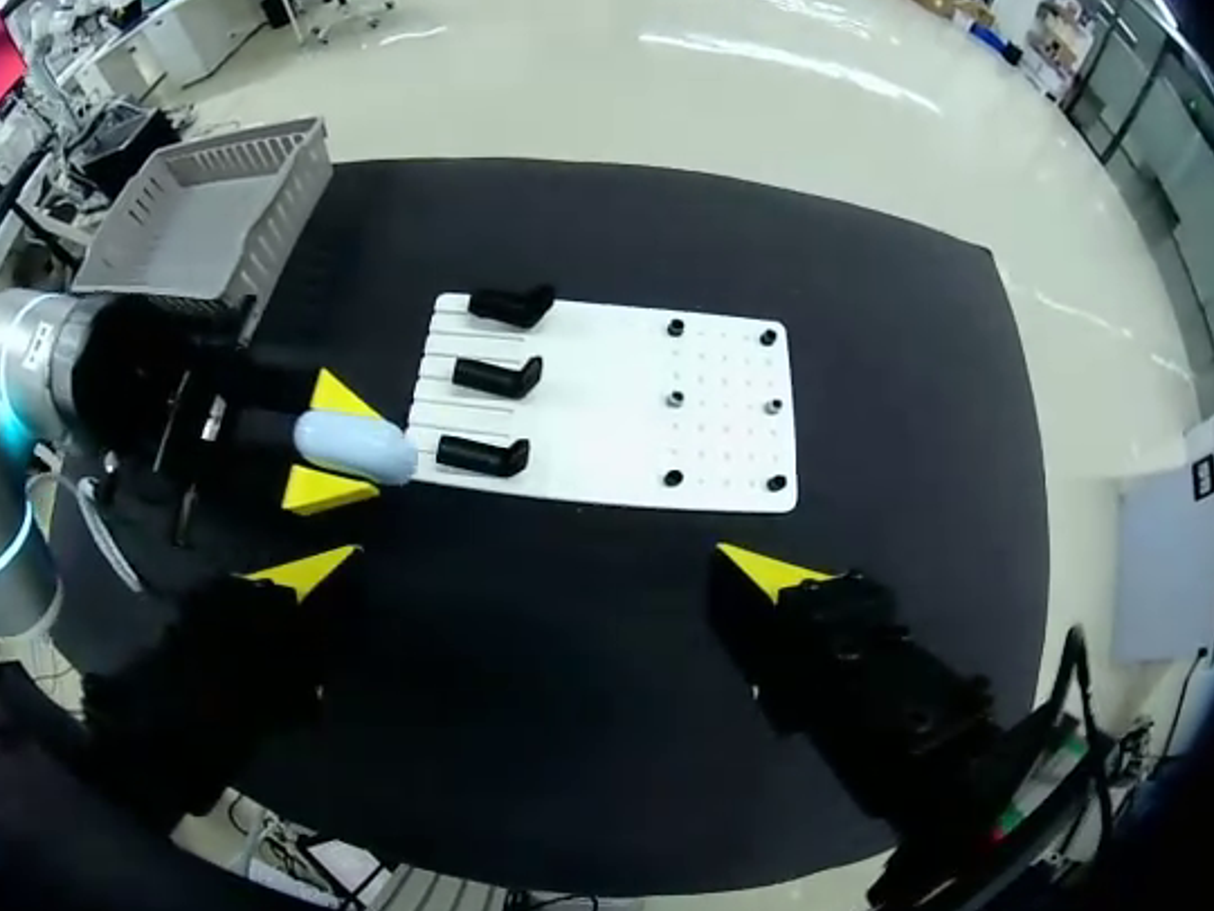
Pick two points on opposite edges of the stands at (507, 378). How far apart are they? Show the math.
Real size ≈ 6.4 cm
Edge pixels: (452, 380), (540, 377)
Size in the image = √((540 - 452)² + (380 - 377)²) = 88 px
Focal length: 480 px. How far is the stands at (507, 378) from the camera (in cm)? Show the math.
Depth = focal length · real size / size in the image = 480 · 6.4 / 88 = 34.9 cm
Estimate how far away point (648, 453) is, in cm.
33.6
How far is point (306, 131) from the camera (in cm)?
42.5
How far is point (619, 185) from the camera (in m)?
0.44
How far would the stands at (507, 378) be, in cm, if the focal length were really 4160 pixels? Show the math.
Depth = focal length · real size / size in the image = 4160 · 6.4 / 88 = 302.5 cm
